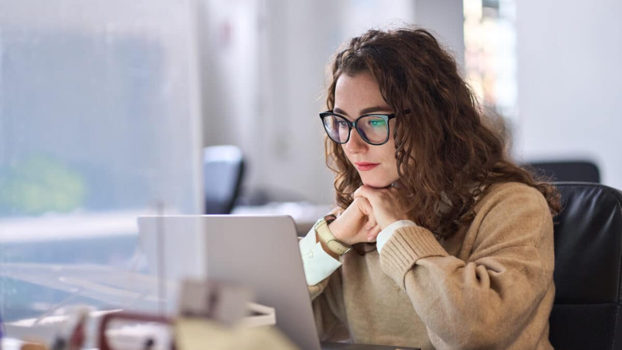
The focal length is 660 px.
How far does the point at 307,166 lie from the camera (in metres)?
5.12

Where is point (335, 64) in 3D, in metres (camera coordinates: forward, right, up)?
(1.41, 0.05, 0.24)

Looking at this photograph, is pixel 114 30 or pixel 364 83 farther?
pixel 114 30

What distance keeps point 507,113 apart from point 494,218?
143 inches

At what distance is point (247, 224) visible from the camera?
3.11ft

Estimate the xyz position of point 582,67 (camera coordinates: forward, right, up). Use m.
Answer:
(2.79, 1.15, 0.46)

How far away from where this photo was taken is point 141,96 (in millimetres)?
2309

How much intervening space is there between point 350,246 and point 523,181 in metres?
0.36

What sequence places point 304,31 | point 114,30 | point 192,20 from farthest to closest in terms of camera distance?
point 304,31
point 192,20
point 114,30

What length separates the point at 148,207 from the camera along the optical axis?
2.37 m

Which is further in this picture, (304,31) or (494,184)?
(304,31)

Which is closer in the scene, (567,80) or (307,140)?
(567,80)

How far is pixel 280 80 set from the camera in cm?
512

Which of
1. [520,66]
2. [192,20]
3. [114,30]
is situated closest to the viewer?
[114,30]

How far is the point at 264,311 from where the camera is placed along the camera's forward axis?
0.86 meters

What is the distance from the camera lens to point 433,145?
4.15 feet

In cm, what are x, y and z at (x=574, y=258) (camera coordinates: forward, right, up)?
(127, 51, -16)

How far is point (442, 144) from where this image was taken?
51.0 inches

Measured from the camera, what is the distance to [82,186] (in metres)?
2.03

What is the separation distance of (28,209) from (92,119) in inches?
19.7

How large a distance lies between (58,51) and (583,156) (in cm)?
210

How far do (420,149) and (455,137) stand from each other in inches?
3.7

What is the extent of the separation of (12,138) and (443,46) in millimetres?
984
